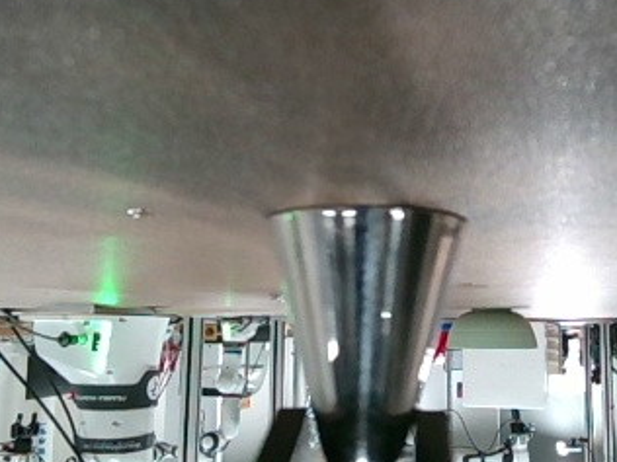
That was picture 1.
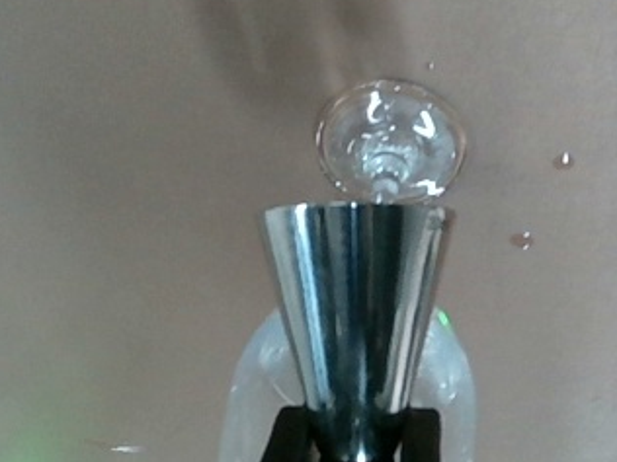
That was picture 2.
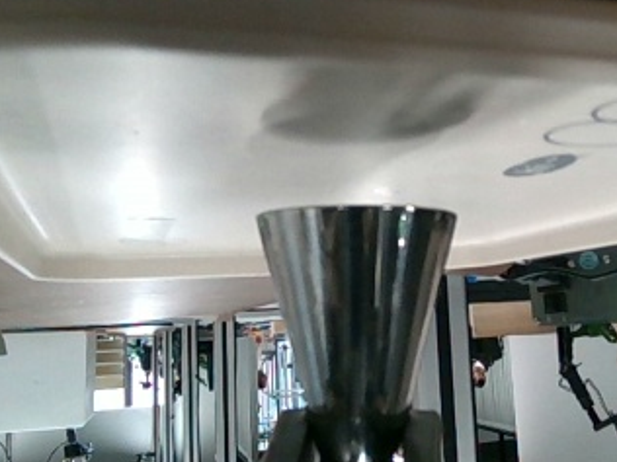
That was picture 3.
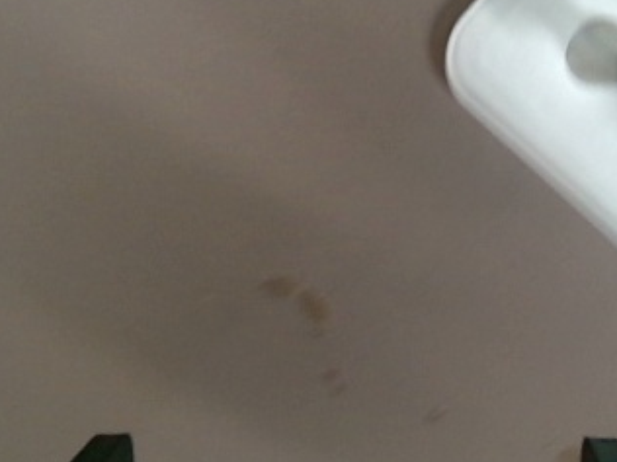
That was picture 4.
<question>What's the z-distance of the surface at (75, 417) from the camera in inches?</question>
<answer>19.7 inches</answer>
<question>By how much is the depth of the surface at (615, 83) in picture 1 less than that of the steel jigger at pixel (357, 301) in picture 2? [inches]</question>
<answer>2.8 inches</answer>
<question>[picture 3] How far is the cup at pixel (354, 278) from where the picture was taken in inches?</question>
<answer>5.4 inches</answer>
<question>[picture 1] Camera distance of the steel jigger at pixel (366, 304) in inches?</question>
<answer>5.4 inches</answer>
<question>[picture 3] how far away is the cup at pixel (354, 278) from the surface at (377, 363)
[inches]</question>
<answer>0.7 inches</answer>
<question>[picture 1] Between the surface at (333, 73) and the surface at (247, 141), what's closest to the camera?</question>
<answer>the surface at (333, 73)</answer>
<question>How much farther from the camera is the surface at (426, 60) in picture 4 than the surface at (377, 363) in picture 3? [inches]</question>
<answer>10.8 inches</answer>
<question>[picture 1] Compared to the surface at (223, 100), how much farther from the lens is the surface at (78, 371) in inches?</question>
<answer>43.5 inches</answer>
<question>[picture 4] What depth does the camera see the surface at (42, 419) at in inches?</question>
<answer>19.6 inches</answer>
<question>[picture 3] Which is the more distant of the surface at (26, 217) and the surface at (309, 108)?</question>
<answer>the surface at (26, 217)</answer>
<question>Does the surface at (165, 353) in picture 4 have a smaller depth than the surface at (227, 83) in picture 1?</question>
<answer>no</answer>
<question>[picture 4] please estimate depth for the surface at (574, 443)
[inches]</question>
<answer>21.4 inches</answer>
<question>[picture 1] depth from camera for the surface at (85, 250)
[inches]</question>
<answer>9.5 inches</answer>
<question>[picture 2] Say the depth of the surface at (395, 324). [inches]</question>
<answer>5.4 inches</answer>
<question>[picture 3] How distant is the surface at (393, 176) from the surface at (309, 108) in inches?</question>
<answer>2.9 inches</answer>
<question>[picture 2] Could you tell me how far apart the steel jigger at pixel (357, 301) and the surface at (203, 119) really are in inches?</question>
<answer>9.1 inches</answer>
